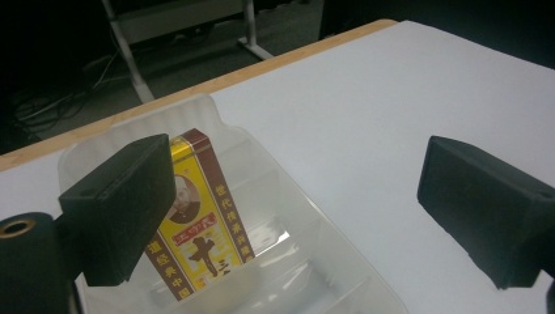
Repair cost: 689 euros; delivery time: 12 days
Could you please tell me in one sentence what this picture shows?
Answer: A yellow and brown box with Chinese writing sits in a translucent plastic tray on a white-topped table, seen between two dark gripper fingers.
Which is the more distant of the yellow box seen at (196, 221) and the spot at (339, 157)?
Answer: The spot at (339, 157).
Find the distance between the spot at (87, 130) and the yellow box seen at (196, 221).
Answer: 31.5 cm.
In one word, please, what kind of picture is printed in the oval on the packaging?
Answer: Portrait
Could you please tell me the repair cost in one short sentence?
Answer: The repair cost is 689 euros.
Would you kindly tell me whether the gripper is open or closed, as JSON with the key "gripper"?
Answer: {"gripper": "open"}
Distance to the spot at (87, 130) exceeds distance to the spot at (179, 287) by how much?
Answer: 21.1 cm.
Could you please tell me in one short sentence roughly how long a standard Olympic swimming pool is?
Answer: An Olympic swimming pool is 50 metres long.
